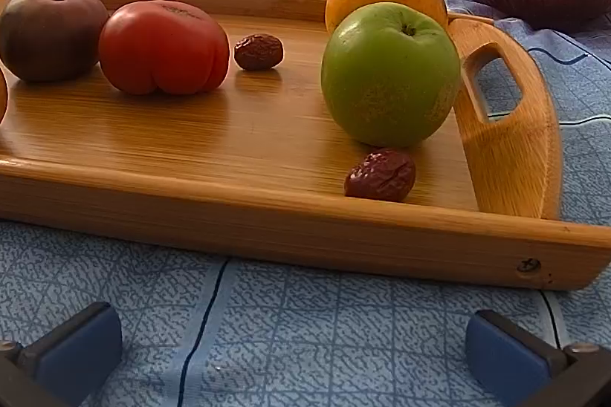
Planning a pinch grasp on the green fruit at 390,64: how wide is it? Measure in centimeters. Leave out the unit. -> 5.7
